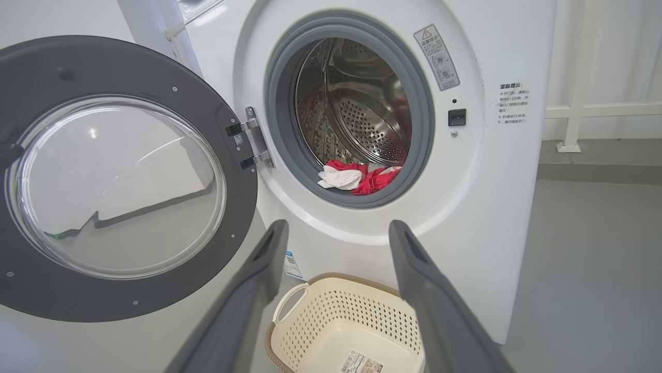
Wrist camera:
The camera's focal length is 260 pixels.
- the spot at (138, 56) observed depth (centimetres): 37.2
- Euclidean the spot at (447, 228)–the spot at (138, 56) (centimetres): 53.6
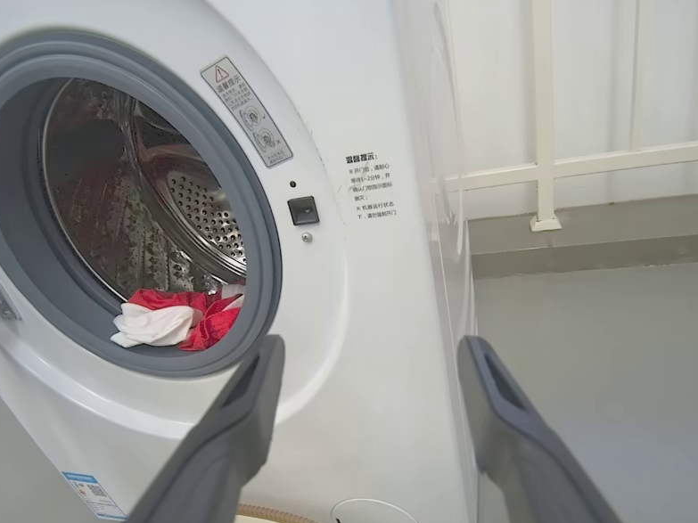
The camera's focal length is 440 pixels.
- the spot at (653, 261) observed depth (centimetres): 88.6
- Euclidean the spot at (676, 96)–the spot at (326, 182) (centimetres): 91.1
